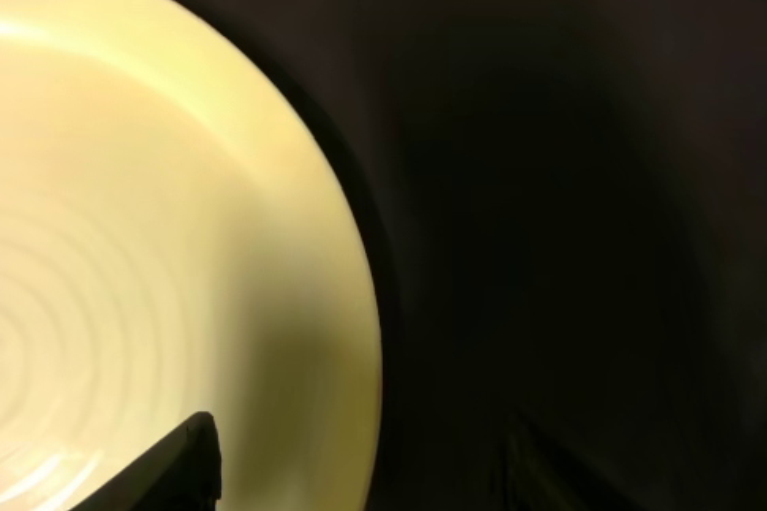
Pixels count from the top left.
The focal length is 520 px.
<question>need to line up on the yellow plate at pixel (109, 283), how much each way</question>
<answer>Left: 5.7 cm, up: 1.7 cm.</answer>
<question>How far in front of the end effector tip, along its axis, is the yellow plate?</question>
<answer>About 3.7 cm.</answer>
